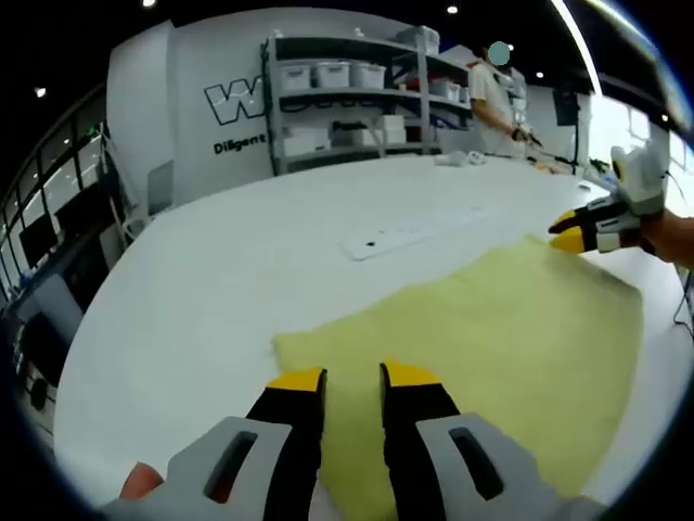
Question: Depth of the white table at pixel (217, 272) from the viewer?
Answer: 9.8 inches.

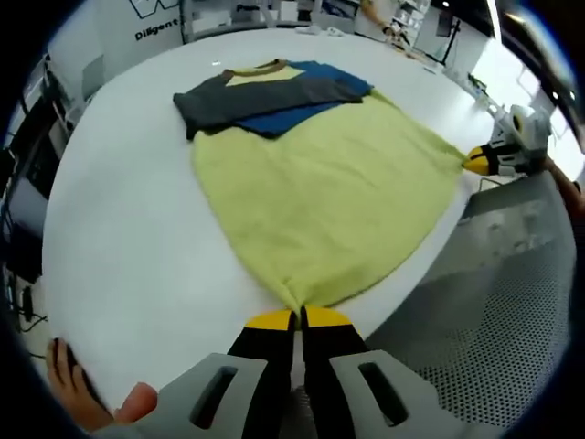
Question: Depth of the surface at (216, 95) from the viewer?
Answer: 9.5 inches.

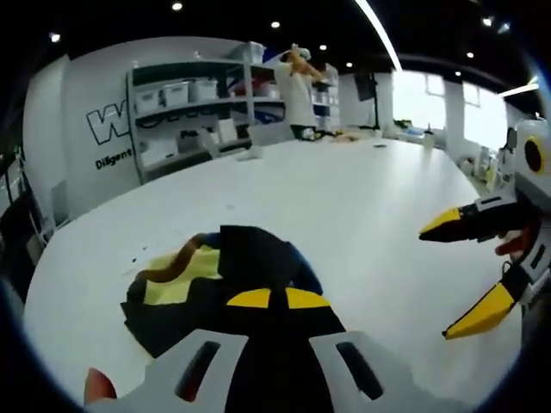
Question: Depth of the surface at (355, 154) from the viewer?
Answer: 31.2 inches.

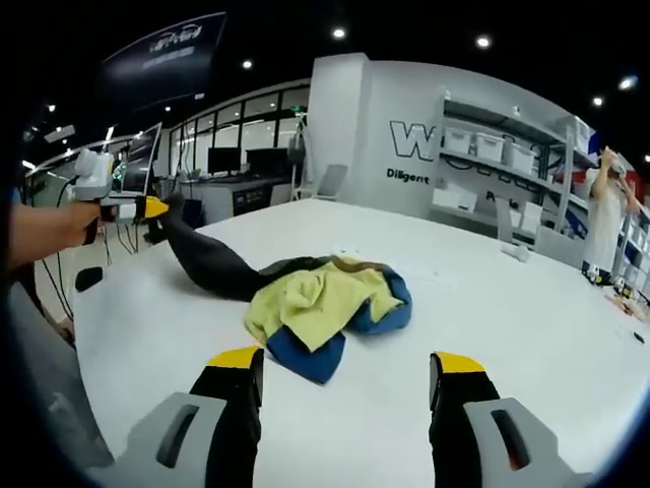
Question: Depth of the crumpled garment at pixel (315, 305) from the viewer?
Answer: 10.7 inches.

